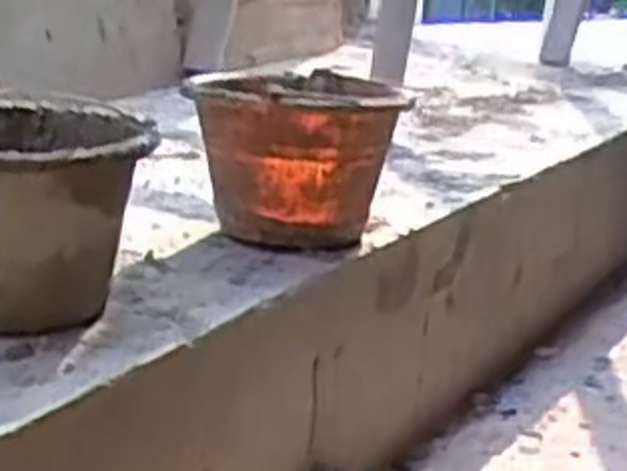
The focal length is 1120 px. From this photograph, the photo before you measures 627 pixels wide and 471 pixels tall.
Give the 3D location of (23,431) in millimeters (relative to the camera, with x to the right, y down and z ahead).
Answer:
(-205, 138, 781)

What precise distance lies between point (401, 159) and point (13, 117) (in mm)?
654

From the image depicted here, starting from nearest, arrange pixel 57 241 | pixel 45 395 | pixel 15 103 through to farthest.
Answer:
pixel 45 395
pixel 57 241
pixel 15 103

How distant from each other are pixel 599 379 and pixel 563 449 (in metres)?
0.208

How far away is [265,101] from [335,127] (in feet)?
0.239

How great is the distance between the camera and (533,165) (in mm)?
1668

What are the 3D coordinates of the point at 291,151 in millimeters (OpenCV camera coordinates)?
(-22, -82, 1113)

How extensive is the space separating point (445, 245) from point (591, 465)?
0.309 meters

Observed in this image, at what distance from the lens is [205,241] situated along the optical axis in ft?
3.970

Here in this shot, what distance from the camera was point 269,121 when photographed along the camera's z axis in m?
1.094

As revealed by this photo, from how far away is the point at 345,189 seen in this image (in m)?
1.150

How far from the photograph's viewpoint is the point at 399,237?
1.247 metres

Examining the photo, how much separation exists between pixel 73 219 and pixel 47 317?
0.119 m

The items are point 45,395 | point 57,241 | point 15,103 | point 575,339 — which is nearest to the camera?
point 45,395

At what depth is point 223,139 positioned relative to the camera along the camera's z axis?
3.630 feet

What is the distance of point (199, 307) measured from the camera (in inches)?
38.90

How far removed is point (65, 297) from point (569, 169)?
0.966 meters

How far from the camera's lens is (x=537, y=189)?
1.608 meters

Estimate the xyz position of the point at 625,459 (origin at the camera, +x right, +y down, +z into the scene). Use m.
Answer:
(0.370, 0.266, 1.315)

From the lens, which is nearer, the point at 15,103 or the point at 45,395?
the point at 45,395

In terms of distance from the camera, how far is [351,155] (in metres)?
1.132

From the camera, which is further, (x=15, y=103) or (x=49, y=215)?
(x=15, y=103)
